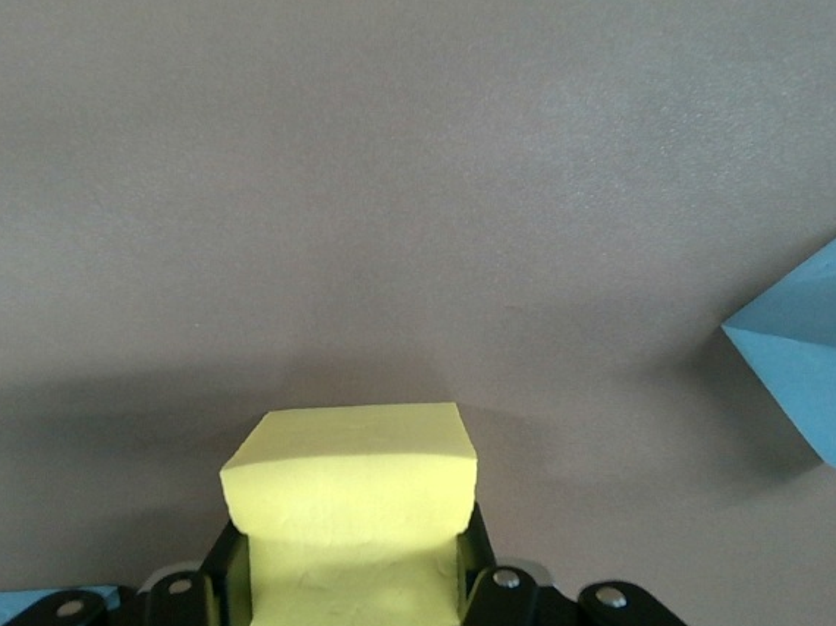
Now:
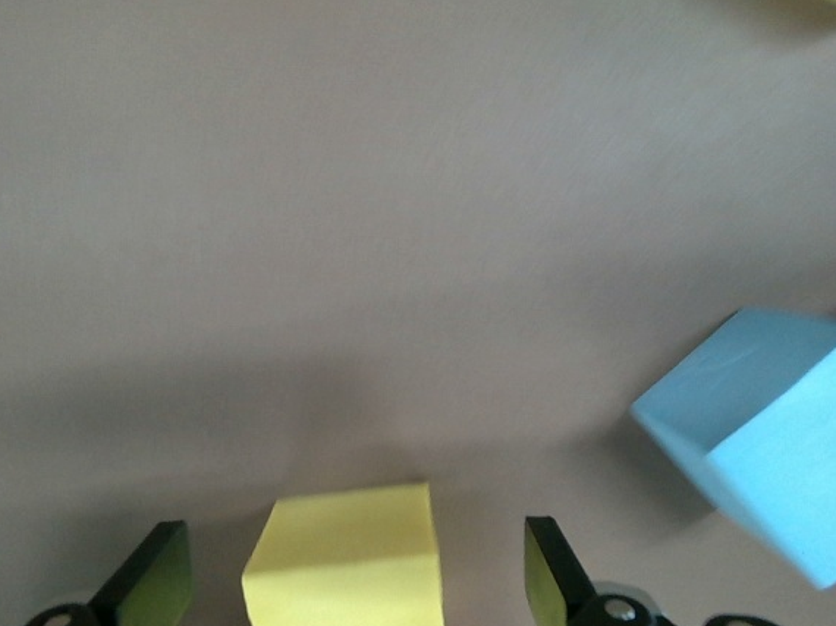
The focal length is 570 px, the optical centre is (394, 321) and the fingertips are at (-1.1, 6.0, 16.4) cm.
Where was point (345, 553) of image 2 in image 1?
[353, 448]
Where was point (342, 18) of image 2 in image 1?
out of view
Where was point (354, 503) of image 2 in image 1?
[365, 414]
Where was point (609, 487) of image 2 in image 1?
[687, 425]
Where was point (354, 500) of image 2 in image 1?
[365, 411]
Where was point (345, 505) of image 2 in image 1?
[354, 414]
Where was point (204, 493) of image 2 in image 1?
[182, 395]
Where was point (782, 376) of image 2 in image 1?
out of view
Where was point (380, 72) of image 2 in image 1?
out of view
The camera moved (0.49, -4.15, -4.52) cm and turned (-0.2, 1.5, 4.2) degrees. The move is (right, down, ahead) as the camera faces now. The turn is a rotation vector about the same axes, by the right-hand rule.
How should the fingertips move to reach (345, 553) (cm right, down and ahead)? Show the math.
In image 1: (353, 448)
Lens distortion: small
With the camera's turn undone = (353, 448) rotated by (0.2, -1.5, -4.2) degrees = (347, 449)
Shift in y = 449 − 553 = -104 px
Pixels from centre = 449 − 321 = 128 px
Depth = (focal length × move down − pixels from centre × move ahead) / shift = (570 × (-4.15) − 128 × (-4.52)) / (-104) = (-2365.5 − (-578.56)) / (-104) = -1786.94 / (-104) = 17.2 cm
Right of the camera = (x − centre x) × depth / focal length = (345 − 394) × 17.2 / 570 = -1.5 cm
Down from the camera = (y − centre y) × depth / focal length = (553 − 321) × 17.2 / 570 = 7.0 cm
From the fingertips = (right, down, depth) − fingertips = (-1.5, 7.0, 17.2) − (-1.1, 6.0, 16.4) = (-0.4, 1.0, 0.8) cm
Between the fingers? maybe
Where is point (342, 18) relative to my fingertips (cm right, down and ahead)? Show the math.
In image 1: out of view, so can't triangulate
Estimated depth ≈ 21.5 cm
Right of the camera ≈ -2.0 cm
Down from the camera ≈ -11.6 cm
From the fingertips = (right, down, depth) − fingertips = (-2.0, -11.6, 21.5) − (-1.1, 6.0, 16.4) = (-0.9, -17.6, 5.1) cm
Between the fingers? no
